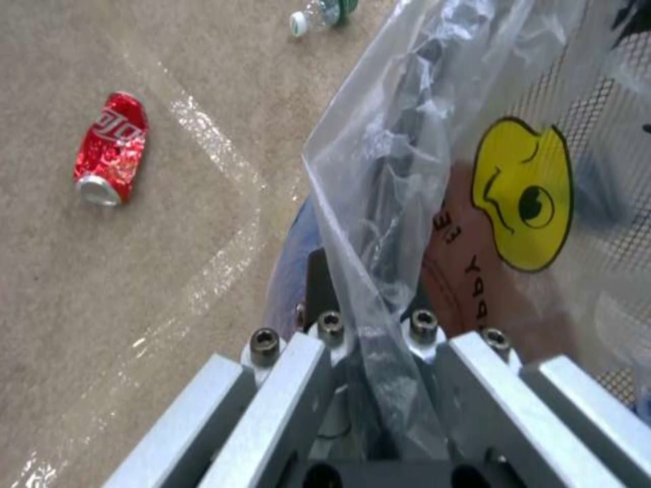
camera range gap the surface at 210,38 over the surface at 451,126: 0.498 metres
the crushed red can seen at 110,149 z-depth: 0.481 metres
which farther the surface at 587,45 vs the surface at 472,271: the surface at 472,271
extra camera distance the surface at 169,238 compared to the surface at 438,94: 0.352 metres
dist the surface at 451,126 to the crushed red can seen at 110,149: 0.514 metres
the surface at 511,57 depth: 0.145 metres
